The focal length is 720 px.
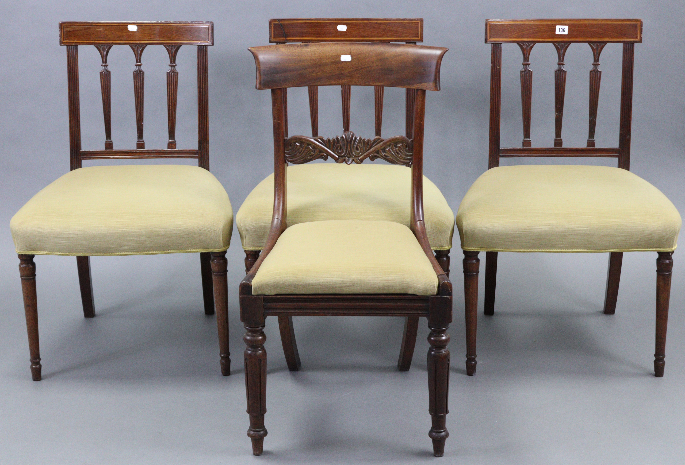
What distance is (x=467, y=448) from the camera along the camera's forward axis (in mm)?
1775

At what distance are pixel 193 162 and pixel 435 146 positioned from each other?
119cm

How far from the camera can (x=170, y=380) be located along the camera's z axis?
6.97 ft

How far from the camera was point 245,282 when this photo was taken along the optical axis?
5.42 ft

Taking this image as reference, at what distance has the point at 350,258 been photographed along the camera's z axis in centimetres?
167

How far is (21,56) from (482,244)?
7.86 ft

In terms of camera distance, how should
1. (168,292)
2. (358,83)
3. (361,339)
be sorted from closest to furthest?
(358,83) < (361,339) < (168,292)

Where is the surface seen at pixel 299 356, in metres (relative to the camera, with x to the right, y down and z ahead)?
(-0.14, 0.39, 2.28)

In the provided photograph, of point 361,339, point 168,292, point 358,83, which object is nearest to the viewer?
point 358,83

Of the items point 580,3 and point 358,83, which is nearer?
point 358,83

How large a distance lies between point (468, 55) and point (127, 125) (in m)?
1.59

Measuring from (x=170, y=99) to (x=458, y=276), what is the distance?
1318 millimetres

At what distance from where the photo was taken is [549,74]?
3264mm

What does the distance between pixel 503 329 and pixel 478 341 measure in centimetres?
15

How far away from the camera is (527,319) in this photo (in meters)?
2.56

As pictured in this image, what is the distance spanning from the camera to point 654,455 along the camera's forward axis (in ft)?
5.68

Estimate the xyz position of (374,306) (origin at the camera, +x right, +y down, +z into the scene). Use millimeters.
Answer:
(74, 171, 1649)

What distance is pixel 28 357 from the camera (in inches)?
89.1

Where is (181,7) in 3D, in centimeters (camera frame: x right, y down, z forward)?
(-72, -101, 320)

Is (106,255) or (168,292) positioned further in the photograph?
(168,292)

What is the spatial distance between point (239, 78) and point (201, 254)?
101 cm

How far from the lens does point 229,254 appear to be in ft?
10.6

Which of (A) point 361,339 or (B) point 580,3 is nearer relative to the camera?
(A) point 361,339
